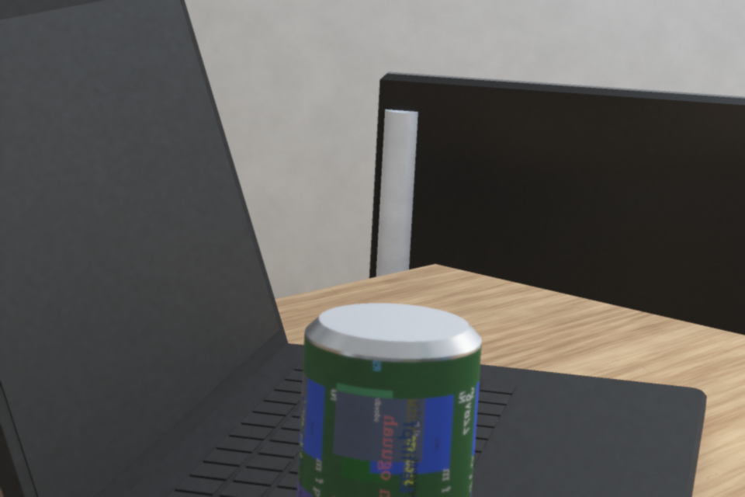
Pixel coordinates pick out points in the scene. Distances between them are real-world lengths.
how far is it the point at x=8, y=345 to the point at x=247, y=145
200.1 cm
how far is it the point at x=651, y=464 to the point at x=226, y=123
190.1 cm
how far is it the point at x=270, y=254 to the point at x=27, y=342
200.6 cm
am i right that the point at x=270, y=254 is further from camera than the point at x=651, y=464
Yes
